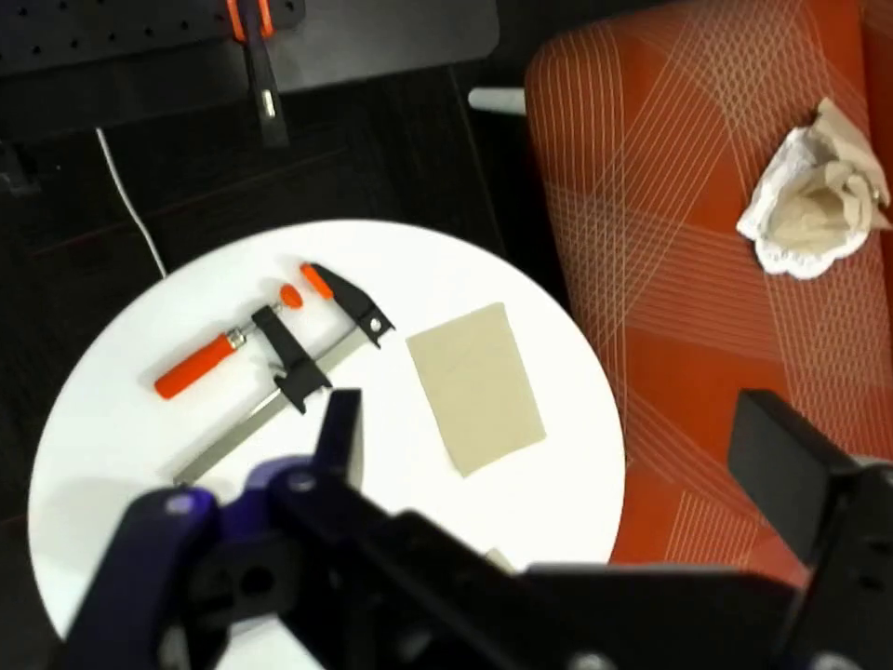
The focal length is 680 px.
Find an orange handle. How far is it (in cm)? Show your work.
Location: (214, 352)
Endpoints: (158, 392), (229, 342)
Span in the image = √((229 - 158)² + (392 - 342)²) = 87 px
Physical span ≈ 7.6 cm
Depth = focal length · physical span / span in the image = 680 · 7.6 / 87 = 59.4 cm
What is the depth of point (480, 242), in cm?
141.3
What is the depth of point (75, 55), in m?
0.48
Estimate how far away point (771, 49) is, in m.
0.97
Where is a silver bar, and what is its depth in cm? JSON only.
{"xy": [355, 341], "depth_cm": 64.2}
